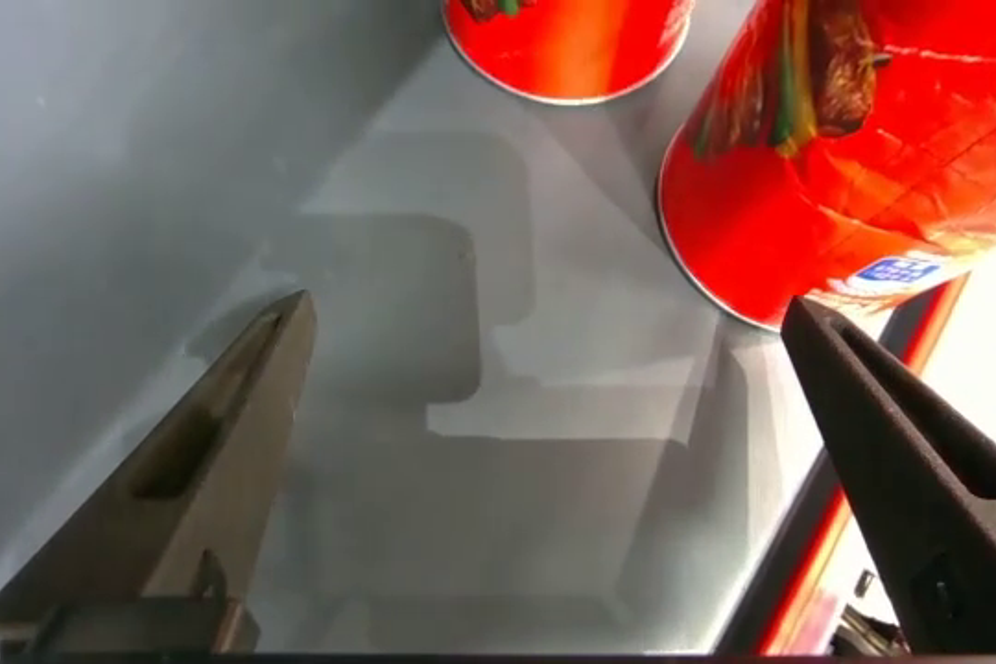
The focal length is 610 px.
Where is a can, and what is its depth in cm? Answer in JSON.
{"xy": [569, 52], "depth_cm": 14.1}
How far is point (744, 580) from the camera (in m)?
0.13
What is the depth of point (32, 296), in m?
0.15
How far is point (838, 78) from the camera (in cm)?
8.9
